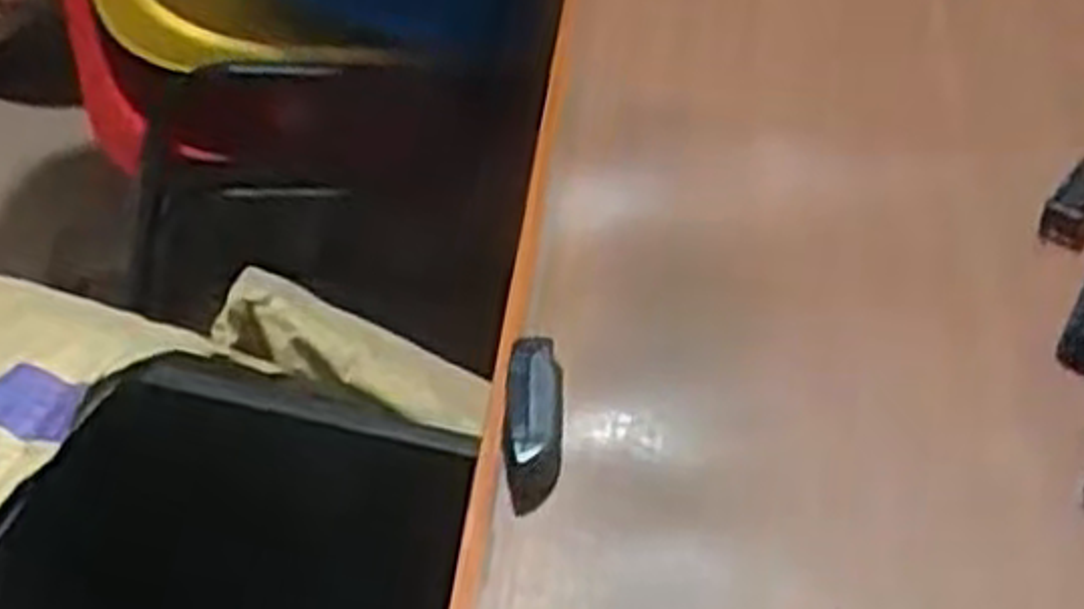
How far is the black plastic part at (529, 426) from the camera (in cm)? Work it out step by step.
Endpoints: (537, 336), (529, 513)
True size ≈ 5.7 cm
Size in pixels = √((537 − 529)² + (513 − 336)²) = 177 px
Focal length ≈ 1400 px
Distance = focal length × true size ÷ size in pixels = 1400 × 5.7 ÷ 177 = 45.1 cm
